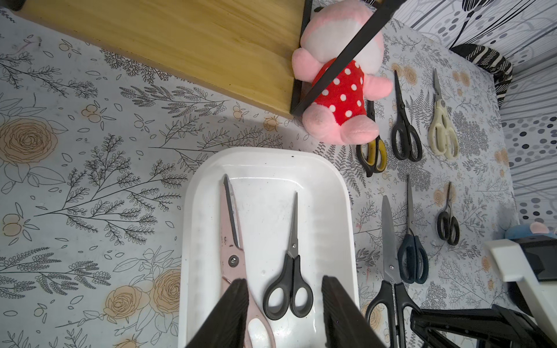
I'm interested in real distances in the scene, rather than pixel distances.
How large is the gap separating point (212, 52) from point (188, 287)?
0.790 ft

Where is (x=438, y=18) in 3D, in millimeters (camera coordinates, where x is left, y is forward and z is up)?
(-350, 439, 330)

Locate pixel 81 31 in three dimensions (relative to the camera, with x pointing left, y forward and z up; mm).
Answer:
(198, 194, 133)

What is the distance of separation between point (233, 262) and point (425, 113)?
1.508 ft

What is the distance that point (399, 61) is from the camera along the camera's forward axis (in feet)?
1.340

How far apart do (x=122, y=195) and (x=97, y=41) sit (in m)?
0.150

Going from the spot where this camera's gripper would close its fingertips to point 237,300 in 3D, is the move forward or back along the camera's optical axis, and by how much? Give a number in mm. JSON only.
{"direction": "back", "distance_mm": 19}

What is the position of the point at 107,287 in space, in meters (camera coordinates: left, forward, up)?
(0.160, 0.179, -0.097)

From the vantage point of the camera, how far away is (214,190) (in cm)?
22.3

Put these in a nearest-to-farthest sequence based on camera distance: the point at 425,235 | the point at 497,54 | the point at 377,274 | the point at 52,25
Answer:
the point at 52,25 < the point at 377,274 < the point at 425,235 < the point at 497,54

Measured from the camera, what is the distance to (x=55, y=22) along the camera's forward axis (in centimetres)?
18.7

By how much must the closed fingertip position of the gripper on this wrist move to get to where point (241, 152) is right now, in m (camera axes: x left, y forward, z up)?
(0.037, 0.081, 0.069)

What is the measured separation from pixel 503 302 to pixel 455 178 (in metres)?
0.264

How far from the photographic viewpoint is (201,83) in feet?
0.778

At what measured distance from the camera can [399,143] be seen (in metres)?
0.366

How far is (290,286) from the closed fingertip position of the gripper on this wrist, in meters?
0.157

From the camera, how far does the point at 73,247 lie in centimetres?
17.5

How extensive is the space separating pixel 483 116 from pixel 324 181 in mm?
570

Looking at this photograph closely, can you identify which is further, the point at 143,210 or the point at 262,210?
the point at 262,210

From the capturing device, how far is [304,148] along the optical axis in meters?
0.285

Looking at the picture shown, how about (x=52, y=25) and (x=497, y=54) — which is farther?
(x=497, y=54)

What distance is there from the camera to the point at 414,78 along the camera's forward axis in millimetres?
420

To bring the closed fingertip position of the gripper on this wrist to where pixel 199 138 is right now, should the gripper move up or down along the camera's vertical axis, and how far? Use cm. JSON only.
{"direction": "up", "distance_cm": 9.1}

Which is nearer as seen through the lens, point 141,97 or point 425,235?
point 141,97

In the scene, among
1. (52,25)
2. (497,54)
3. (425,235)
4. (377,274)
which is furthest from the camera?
(497,54)

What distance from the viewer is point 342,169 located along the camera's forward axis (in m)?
0.305

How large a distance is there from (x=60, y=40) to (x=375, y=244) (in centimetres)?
44.6
